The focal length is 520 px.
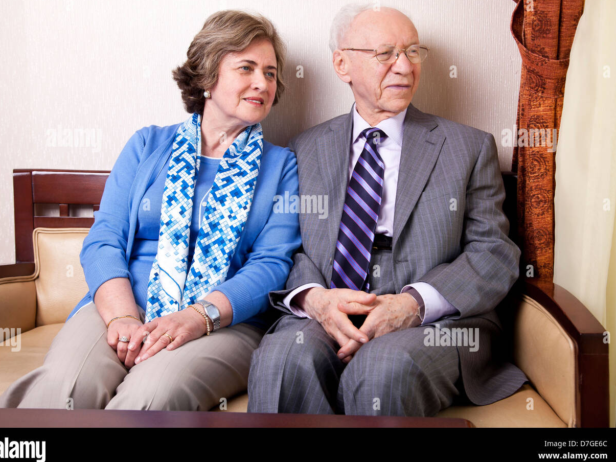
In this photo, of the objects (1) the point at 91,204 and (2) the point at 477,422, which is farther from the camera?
(1) the point at 91,204

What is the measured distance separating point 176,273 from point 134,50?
3.11 ft

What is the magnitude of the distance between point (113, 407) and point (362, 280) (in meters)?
0.74

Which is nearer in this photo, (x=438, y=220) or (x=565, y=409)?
(x=565, y=409)

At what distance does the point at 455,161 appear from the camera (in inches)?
60.2

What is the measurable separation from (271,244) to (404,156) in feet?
1.58

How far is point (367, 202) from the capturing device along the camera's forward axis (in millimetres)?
1570

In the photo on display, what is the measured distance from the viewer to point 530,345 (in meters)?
1.38

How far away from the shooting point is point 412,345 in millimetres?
1248

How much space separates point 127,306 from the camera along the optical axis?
1.41m

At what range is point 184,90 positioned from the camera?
1733 millimetres

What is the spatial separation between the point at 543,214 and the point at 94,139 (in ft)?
5.23

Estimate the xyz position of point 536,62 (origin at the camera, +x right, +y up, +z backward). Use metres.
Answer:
(0.67, 0.50, -1.55)

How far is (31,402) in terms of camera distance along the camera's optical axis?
3.93ft

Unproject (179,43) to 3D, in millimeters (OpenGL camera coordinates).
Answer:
(-474, 694, -1920)

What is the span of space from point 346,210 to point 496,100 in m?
0.77

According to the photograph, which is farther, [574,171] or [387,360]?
[574,171]

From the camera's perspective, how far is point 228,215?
1548 mm

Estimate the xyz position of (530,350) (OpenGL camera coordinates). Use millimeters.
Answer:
(587, -316, -1388)

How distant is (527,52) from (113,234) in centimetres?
135

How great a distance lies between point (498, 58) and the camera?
1.88m
